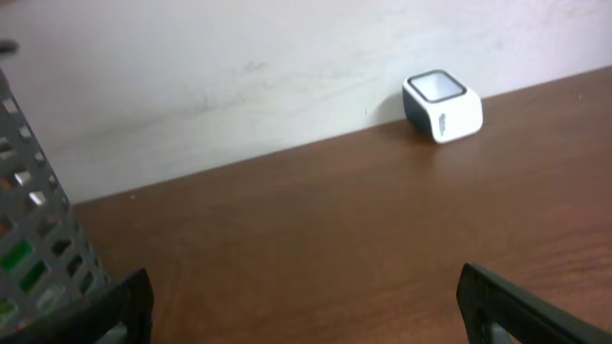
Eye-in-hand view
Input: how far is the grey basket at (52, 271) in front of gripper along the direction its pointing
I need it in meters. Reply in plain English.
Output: Measured along the approach axis, the fingertips are short of the grey basket at (52, 271) by 0.114 m.
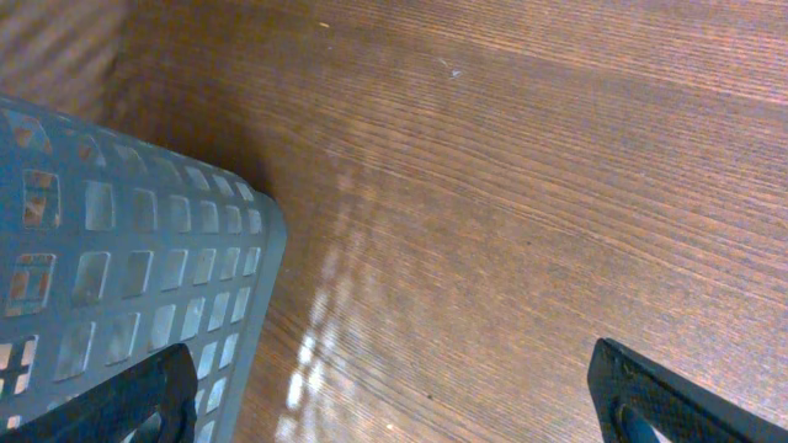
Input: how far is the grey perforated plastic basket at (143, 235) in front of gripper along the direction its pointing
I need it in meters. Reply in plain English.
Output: Measured along the approach axis, the fingertips are short of the grey perforated plastic basket at (143, 235) by 0.106 m.
